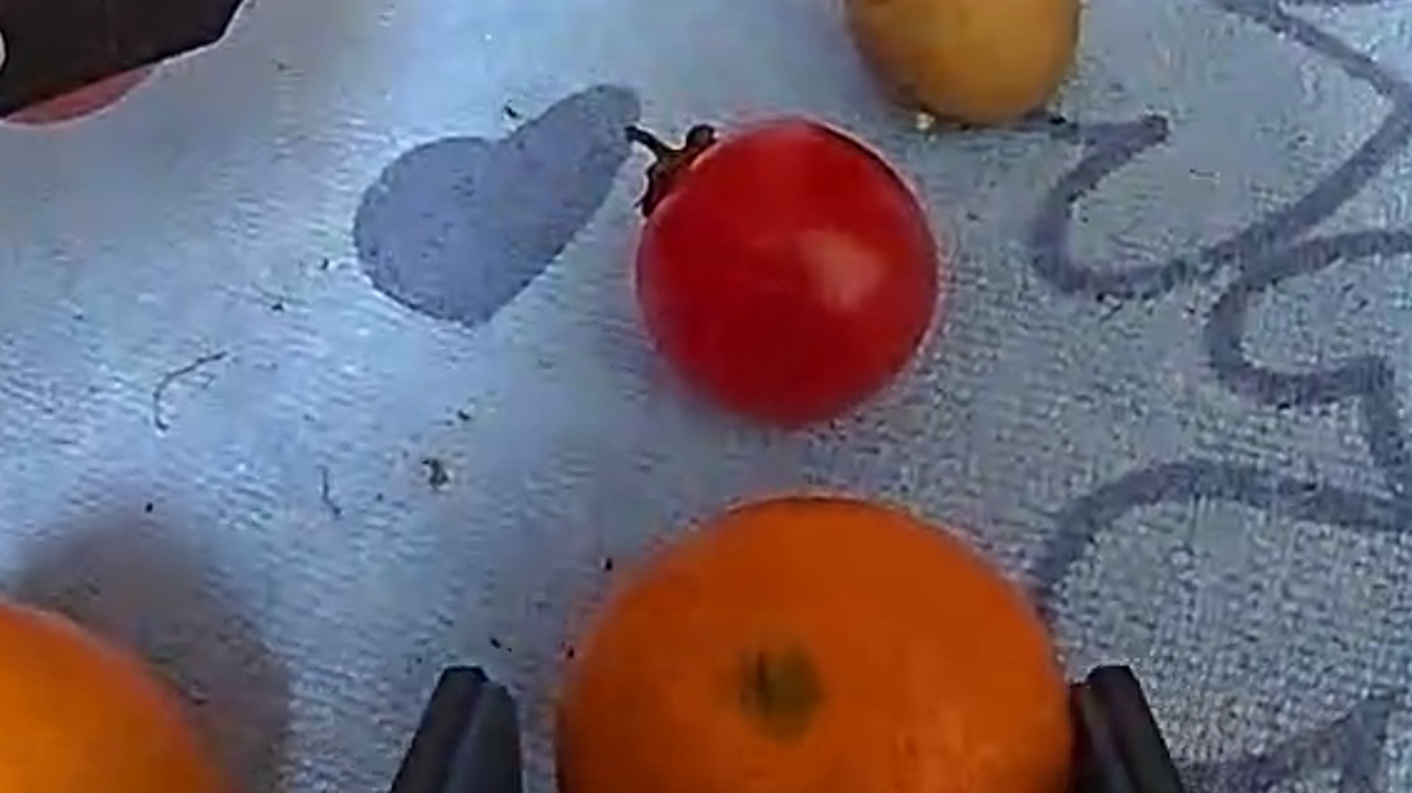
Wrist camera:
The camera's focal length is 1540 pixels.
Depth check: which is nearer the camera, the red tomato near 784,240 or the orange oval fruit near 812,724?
The orange oval fruit.
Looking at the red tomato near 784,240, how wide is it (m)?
0.029 meters.
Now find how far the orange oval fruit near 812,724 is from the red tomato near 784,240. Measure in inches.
2.0 inches.
